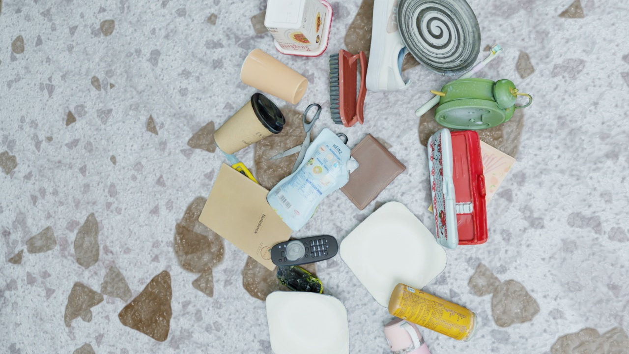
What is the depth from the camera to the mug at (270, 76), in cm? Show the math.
Edges: (243, 62), (304, 92)
True size across the line of sight: about 14.0 cm
Apparent size = sqrt((304 - 243)^2 + (92 - 62)^2) = 68 px
Focal length: about 450 px
Distance from the camera = focal length * true size / apparent size = 450 * 14.0 / 68 = 92.6 cm
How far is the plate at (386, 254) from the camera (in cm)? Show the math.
Edges: (364, 220), (421, 288)
True size across the line of sight: about 17.0 cm
Apparent size = sqrt((421 - 364)^2 + (288 - 220)^2) = 89 px
Distance from the camera = focal length * true size / apparent size = 450 * 17.0 / 89 = 86.0 cm
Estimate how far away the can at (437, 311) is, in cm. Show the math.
Edges: (390, 297), (474, 329)
True size across the line of sight: about 16.0 cm
Apparent size = sqrt((474 - 390)^2 + (329 - 297)^2) = 90 px
Distance from the camera = focal length * true size / apparent size = 450 * 16.0 / 90 = 80.0 cm
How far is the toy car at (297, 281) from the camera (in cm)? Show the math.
Edges: (277, 278), (322, 282)
True size across the line of sight: about 9.1 cm
Apparent size = sqrt((322 - 277)^2 + (282 - 278)^2) = 45 px
Distance from the camera = focal length * true size / apparent size = 450 * 9.1 / 45 = 91.0 cm
